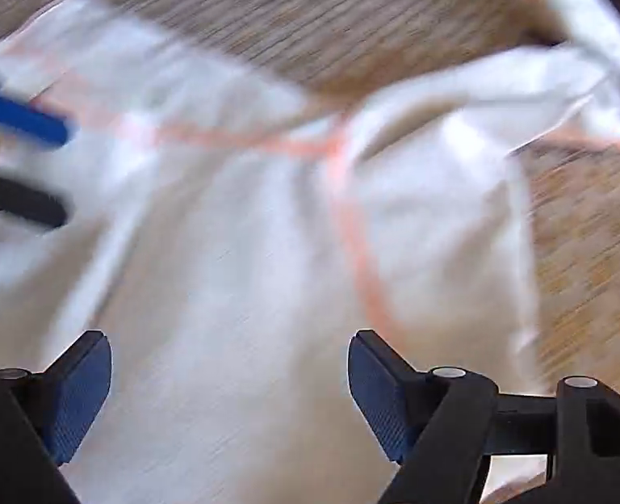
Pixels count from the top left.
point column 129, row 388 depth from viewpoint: 8.7 inches
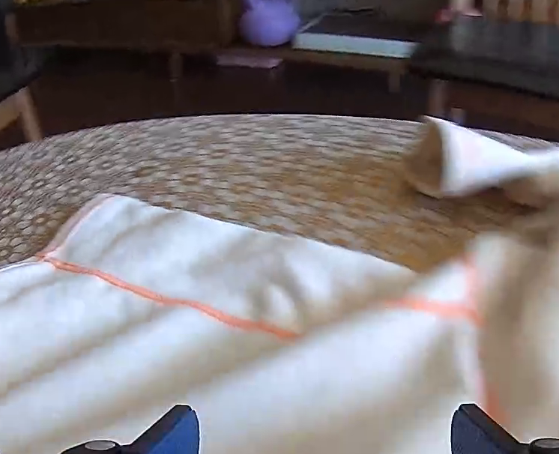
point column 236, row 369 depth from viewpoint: 11.1 inches
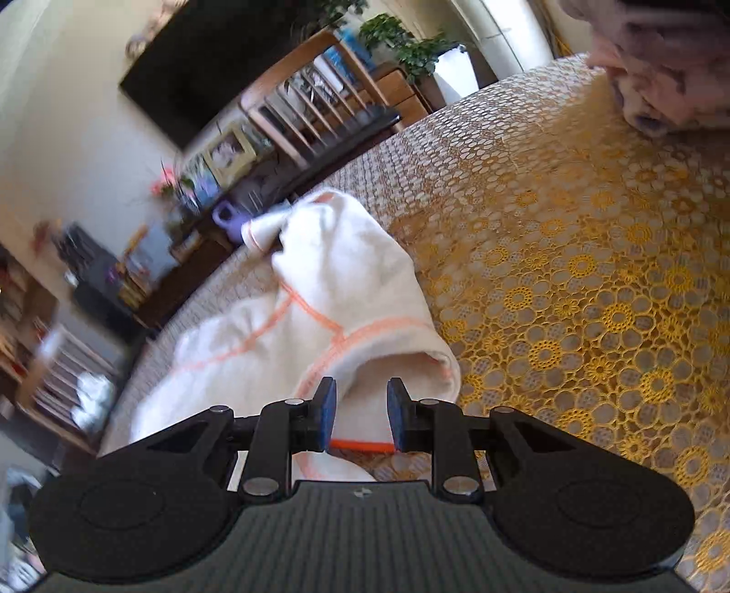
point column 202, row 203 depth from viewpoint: 72.9 inches
